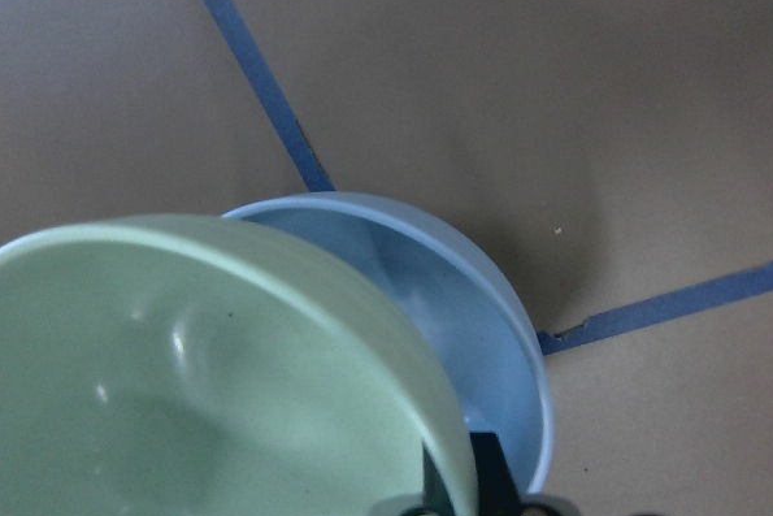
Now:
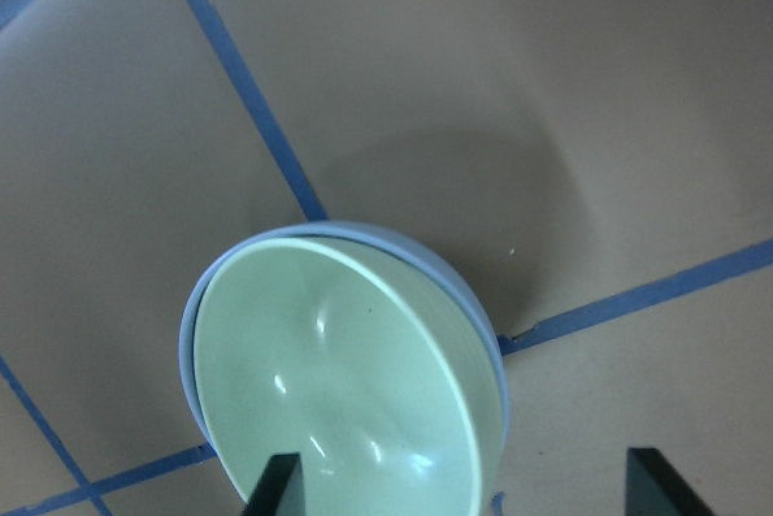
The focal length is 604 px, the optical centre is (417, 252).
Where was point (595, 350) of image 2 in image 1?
[659, 353]
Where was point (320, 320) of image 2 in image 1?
moved
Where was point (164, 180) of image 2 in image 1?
[142, 141]
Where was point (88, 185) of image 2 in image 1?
[60, 148]
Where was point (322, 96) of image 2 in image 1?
[322, 36]
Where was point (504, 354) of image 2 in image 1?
[545, 354]
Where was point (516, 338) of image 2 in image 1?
[560, 336]
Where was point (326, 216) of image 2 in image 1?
[332, 187]
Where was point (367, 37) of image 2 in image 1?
out of view
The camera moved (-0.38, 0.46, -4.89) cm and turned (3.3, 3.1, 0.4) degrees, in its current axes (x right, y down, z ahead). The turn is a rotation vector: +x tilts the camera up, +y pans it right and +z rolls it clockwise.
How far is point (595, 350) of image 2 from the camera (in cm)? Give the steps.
Match in image 1: (659, 353)
Lens distortion: small
Corrected for the turn = (659, 353) rotated by (-3.3, -3.1, -0.4) degrees = (625, 385)
Shift in y = 385 - 350 = 35 px
Pixels from centre = 385 - 252 = 133 px
Depth = (focal length * move down - pixels from centre * move ahead) / shift = (604 * 0.46 - 133 * (-4.89)) / 35 = (277.84 - (-650.37)) / 35 = 928.21 / 35 = 26.5 cm
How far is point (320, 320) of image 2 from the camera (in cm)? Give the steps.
Match in image 1: it moved, so can't triangulate
Depth ≈ 27.6 cm
